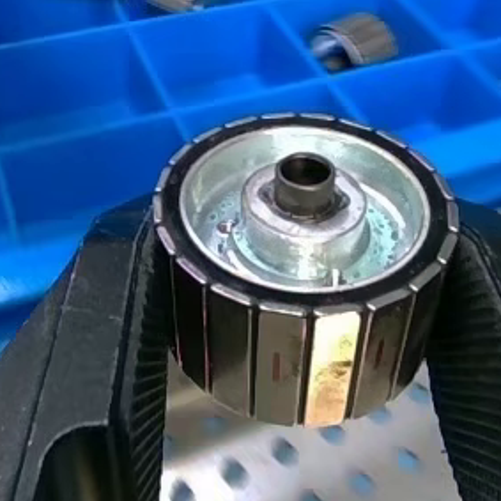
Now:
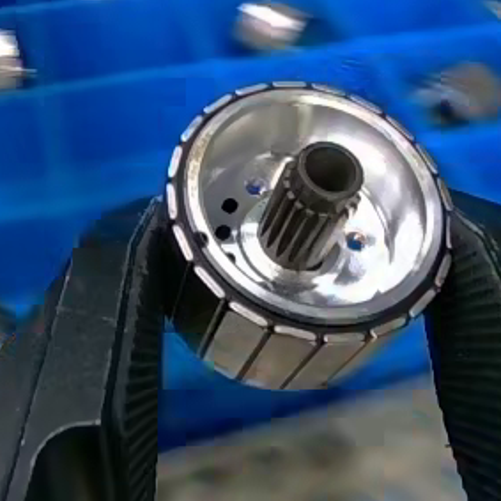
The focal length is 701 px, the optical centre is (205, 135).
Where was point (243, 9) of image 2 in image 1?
out of view
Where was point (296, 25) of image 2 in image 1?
out of view
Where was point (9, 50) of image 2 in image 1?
out of view
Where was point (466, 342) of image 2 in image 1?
on the gripper
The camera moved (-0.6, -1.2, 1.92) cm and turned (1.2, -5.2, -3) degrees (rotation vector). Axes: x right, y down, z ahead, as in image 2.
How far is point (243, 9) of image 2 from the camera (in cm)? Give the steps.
Same point in image 1: out of view, so can't triangulate
Estimated depth ≈ 25.4 cm
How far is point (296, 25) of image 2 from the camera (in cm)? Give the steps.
Same point in image 1: out of view, so can't triangulate
Estimated depth ≈ 25.3 cm
